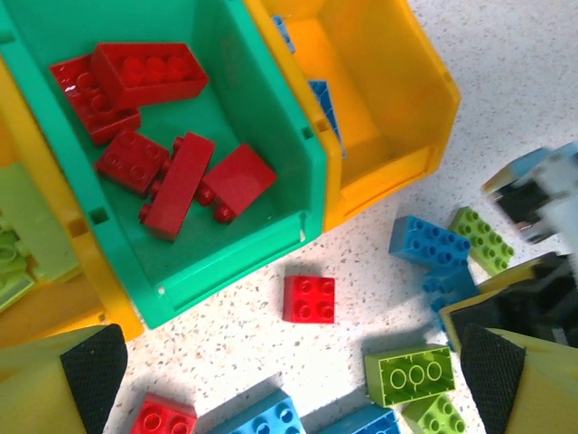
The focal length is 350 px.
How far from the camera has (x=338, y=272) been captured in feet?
0.888

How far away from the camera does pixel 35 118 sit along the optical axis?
0.153 m

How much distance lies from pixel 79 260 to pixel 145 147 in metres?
0.090

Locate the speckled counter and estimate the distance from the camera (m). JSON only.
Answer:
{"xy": [506, 54], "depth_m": 0.392}

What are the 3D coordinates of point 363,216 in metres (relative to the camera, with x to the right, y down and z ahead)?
(0.061, 0.000, 0.288)

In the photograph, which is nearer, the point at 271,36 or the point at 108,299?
the point at 108,299

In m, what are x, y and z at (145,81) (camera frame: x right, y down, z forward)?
(-0.087, -0.082, 0.212)

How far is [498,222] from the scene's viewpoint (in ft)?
1.109

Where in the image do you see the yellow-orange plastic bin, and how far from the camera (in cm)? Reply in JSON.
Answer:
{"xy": [420, 90], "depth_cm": 25.7}

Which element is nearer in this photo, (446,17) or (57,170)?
(57,170)

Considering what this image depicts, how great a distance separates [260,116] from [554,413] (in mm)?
193

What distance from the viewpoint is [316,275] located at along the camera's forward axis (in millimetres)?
264

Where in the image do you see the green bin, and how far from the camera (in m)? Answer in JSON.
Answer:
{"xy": [312, 193], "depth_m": 0.206}

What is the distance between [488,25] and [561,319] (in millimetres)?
369

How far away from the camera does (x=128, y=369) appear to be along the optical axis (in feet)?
0.693

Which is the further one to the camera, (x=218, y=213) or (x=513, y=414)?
(x=218, y=213)

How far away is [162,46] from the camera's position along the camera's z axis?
22.4 centimetres

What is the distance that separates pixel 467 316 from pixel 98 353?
0.633 ft

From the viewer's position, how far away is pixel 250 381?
0.234 m

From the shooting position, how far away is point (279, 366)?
242mm
